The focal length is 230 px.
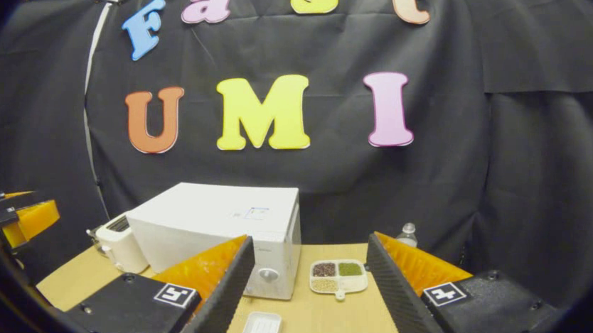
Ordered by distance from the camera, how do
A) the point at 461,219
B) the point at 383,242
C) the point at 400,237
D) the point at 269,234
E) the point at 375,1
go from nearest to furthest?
the point at 383,242
the point at 269,234
the point at 400,237
the point at 375,1
the point at 461,219

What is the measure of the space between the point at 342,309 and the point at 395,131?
67.9cm

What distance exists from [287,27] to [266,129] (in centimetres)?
47.0

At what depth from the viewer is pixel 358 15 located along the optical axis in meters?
0.688

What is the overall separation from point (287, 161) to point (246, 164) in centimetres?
16.1

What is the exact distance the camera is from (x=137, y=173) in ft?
3.028

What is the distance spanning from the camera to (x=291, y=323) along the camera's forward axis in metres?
0.418

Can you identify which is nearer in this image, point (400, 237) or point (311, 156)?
point (400, 237)

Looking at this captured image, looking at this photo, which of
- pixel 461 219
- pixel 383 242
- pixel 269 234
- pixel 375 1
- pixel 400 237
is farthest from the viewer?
pixel 461 219

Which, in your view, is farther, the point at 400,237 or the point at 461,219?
the point at 461,219

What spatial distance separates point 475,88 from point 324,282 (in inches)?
37.67

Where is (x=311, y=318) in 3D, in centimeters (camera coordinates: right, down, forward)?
(3.1, 41.6, 43.4)

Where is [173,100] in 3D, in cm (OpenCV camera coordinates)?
(-51.6, -30.3, 82.2)

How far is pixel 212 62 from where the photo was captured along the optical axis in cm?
77.5

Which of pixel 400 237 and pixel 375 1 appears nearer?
pixel 400 237

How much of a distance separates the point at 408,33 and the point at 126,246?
1.286 m

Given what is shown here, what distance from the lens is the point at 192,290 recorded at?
2.99 inches

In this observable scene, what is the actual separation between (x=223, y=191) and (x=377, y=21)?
0.907m

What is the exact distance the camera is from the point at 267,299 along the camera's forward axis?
500 mm

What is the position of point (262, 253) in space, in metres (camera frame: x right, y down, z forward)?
(-0.070, 0.201, 0.432)

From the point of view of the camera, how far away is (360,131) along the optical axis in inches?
31.18

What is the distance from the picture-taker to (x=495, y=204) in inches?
25.08

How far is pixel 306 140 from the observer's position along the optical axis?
2.734 ft
